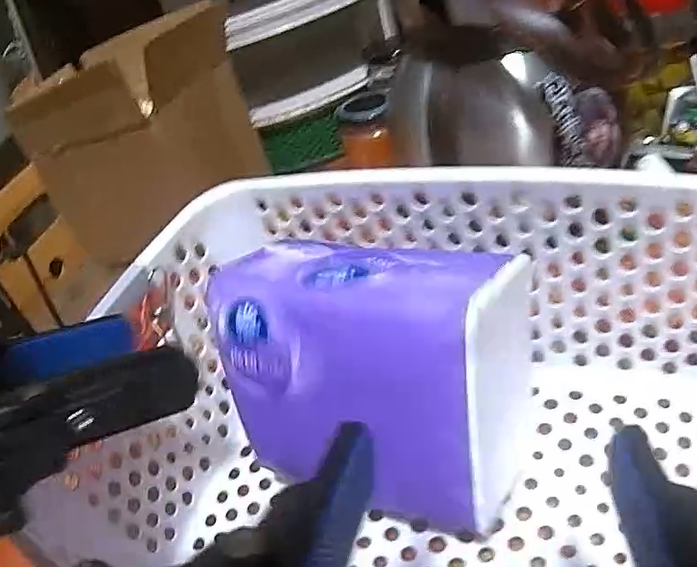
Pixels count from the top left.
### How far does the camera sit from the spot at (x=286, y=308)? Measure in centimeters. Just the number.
21.2

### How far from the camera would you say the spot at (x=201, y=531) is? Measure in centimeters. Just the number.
27.8

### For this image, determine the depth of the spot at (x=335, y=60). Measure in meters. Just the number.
0.538

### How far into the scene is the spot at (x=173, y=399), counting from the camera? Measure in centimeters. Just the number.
14.6

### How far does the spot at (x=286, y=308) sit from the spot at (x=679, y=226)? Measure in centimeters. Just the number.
16.4

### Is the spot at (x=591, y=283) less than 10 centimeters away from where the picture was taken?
no

